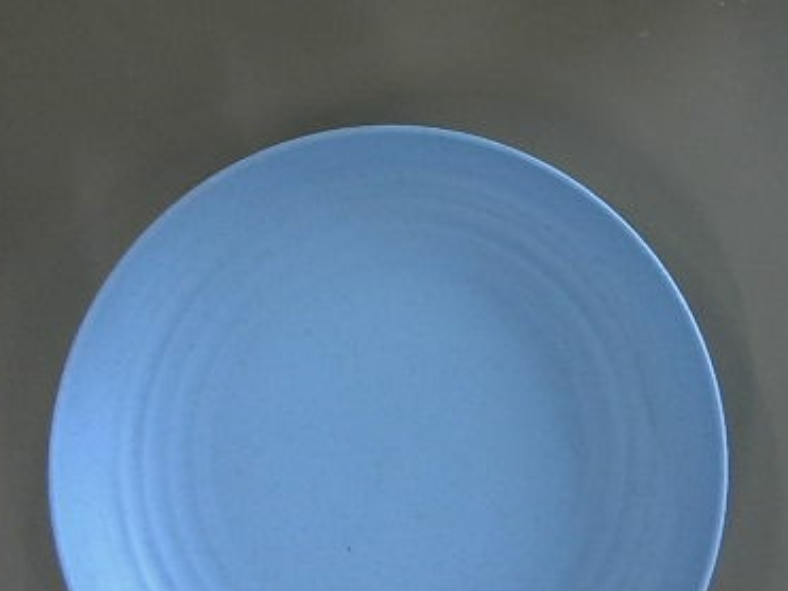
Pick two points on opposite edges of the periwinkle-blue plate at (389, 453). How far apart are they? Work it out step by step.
True span ≈ 23.3 cm
Edges: (54, 429), (723, 429)
Apparent span = 723 − 54 = 669 px
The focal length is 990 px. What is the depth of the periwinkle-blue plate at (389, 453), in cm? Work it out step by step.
Distance from the camera = focal length × true span ÷ apparent span = 990 × 23.3 ÷ 669 = 34.5 cm
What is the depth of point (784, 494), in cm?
36.1
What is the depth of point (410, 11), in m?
0.389
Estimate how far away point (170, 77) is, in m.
0.387
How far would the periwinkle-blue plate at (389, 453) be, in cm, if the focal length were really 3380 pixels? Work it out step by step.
Distance from the camera = focal length × true span ÷ apparent span = 3380 × 23.3 ÷ 669 = 117.7 cm
